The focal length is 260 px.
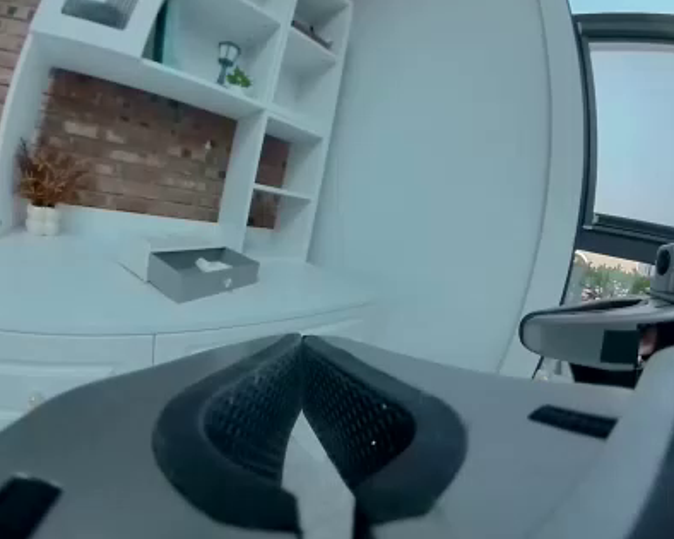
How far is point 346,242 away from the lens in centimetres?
104.0

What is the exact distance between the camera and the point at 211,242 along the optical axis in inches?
25.51

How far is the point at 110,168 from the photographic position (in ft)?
2.077

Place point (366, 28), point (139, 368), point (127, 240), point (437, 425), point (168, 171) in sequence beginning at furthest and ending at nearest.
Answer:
point (366, 28) > point (168, 171) > point (127, 240) > point (139, 368) > point (437, 425)

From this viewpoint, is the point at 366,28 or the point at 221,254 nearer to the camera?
the point at 221,254

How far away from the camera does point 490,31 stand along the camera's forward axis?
0.597 m

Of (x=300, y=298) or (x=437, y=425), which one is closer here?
(x=437, y=425)

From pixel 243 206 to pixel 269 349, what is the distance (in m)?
0.760

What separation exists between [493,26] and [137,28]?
1.104m

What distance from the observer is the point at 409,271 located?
890 millimetres

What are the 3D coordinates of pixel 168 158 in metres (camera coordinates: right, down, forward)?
(-0.625, -0.394, 0.769)

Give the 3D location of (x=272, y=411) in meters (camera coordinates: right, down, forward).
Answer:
(-0.023, 0.055, 0.094)

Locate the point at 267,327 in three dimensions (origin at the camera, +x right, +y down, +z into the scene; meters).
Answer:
(-0.134, 0.118, 0.506)

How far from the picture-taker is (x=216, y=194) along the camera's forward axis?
965 mm

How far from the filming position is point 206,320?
16.14 inches

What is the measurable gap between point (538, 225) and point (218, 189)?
3.698 ft

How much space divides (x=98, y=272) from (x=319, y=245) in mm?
840

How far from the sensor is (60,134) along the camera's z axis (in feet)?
1.533

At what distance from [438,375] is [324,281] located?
0.734 m

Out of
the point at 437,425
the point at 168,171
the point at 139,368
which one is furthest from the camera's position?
the point at 168,171

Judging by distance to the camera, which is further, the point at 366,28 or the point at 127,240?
the point at 366,28

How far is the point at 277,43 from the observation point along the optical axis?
0.625 m

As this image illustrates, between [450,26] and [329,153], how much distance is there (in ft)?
2.371
